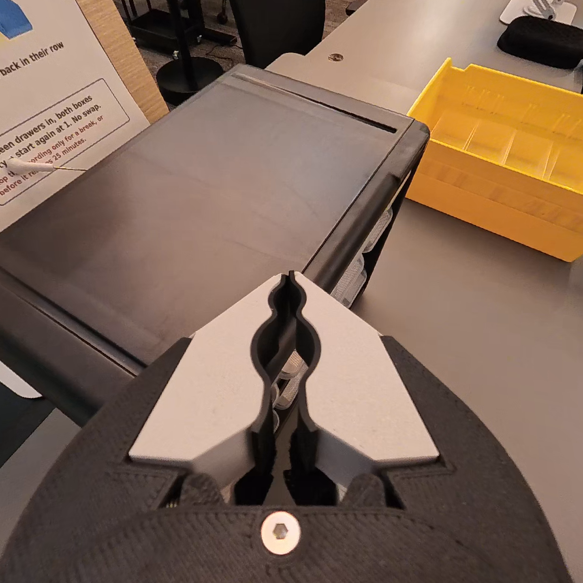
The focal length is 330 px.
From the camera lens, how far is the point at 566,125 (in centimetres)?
49.2

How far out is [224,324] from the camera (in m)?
0.10

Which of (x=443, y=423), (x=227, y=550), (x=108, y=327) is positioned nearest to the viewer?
(x=227, y=550)

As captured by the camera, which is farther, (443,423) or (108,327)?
(108,327)

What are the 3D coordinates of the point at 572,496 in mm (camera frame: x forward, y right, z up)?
(296, 261, -191)

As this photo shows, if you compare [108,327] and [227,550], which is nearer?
[227,550]

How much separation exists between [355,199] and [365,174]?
0.02 metres

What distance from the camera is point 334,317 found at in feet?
0.34

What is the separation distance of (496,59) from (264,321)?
3.326 feet

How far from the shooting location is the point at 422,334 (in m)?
0.38

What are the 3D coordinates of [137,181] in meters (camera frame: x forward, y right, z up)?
(0.190, -0.089, 0.063)

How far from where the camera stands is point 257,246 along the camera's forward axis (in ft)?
0.55

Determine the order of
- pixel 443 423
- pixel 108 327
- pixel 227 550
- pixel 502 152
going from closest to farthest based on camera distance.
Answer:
pixel 227 550 → pixel 443 423 → pixel 108 327 → pixel 502 152

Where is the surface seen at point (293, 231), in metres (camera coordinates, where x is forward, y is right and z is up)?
(0.174, 0.001, 0.032)

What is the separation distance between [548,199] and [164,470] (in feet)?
1.57

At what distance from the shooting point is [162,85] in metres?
1.83

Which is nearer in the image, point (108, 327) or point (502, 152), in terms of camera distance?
point (108, 327)

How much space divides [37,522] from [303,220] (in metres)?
0.15

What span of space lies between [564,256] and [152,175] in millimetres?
501

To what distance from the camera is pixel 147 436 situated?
0.221 feet

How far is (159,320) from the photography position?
14.4cm

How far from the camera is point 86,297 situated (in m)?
0.15

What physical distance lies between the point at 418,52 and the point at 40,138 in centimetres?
87.1
